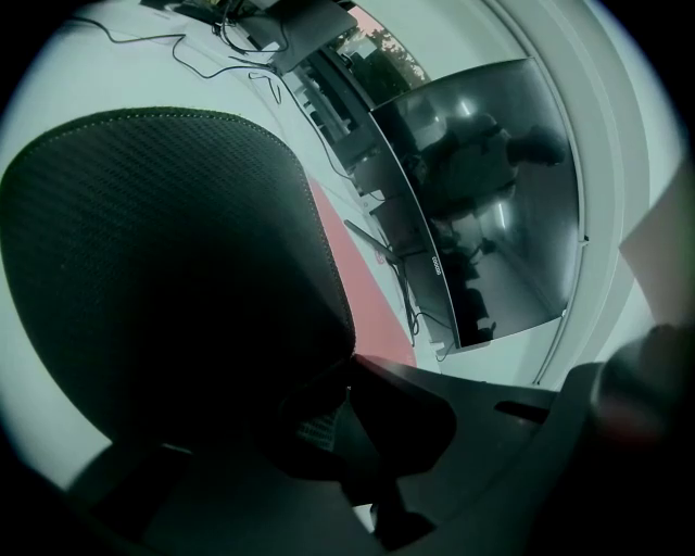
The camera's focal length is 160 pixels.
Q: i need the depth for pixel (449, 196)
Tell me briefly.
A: About 24.5 centimeters.
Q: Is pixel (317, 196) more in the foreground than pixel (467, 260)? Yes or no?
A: Yes
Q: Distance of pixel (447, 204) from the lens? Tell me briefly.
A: Roughly 25.4 centimeters.
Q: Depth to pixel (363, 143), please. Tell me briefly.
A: Close to 33.4 centimeters.
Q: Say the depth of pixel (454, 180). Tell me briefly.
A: Maybe 22.8 centimeters.
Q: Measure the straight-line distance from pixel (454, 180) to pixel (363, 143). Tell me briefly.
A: I get 23.7 centimeters.
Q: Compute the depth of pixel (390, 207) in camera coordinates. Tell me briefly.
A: It's about 38.8 centimeters away.
